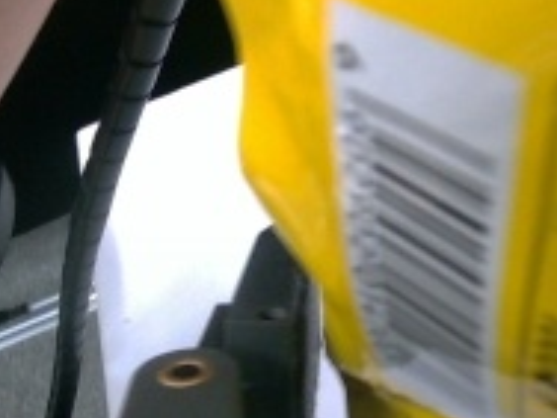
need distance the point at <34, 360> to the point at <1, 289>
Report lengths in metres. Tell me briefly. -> They're about 0.236 m apart.
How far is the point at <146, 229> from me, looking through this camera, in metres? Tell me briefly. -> Somewhere near 0.332 m.
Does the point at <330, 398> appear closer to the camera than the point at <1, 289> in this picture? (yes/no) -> Yes.
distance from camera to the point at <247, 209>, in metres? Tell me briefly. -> It's 0.321 m away.
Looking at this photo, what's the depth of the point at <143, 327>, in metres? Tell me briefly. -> That's 0.285 m.
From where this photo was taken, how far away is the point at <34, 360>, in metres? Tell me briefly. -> That's 1.220 m.
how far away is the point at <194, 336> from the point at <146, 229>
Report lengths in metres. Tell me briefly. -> Around 0.080 m, point to point.
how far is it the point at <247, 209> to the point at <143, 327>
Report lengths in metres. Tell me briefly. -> roughly 0.076 m
